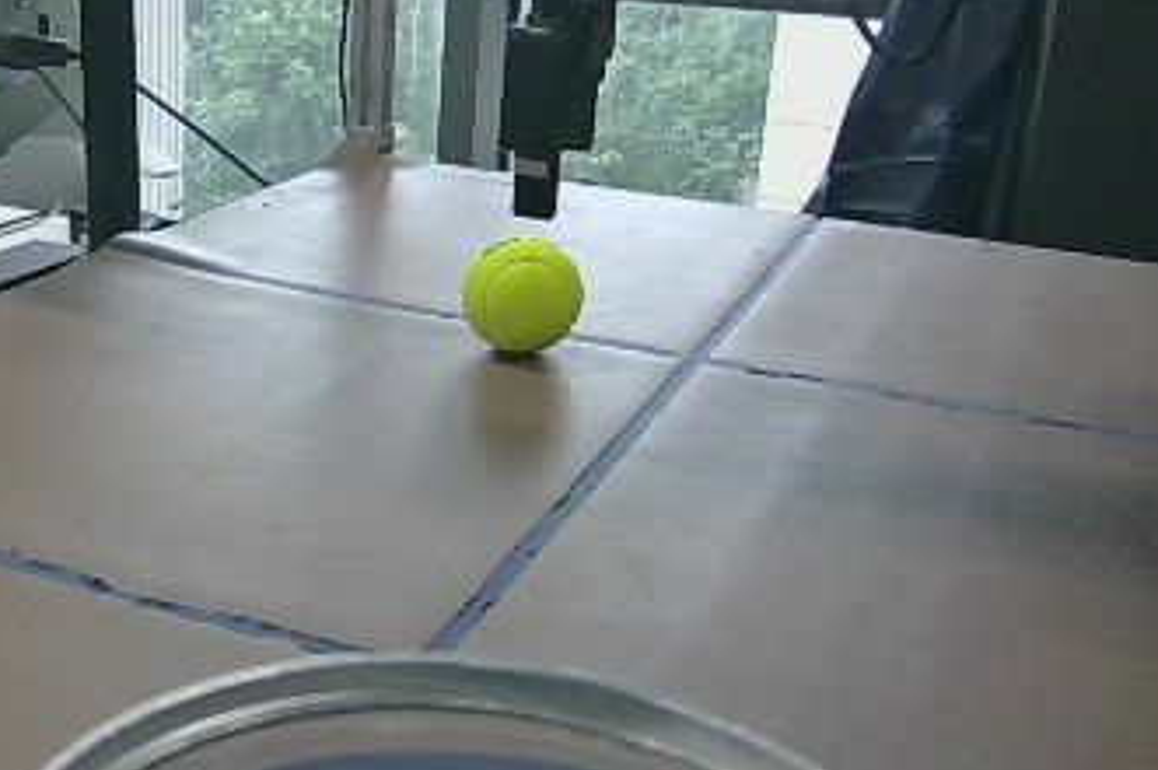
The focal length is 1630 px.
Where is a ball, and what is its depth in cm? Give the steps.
Location: (526, 288)
Edge pixels: (481, 252), (563, 334)
Apparent size = sqrt((563 - 481)^2 + (334 - 252)^2) = 116 px
True size ≈ 6.4 cm
Distance from the camera = focal length * true size / apparent size = 1630 * 6.4 / 116 = 89.9 cm
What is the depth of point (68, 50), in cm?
124.1
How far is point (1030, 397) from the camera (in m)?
0.888
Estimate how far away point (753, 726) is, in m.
0.549
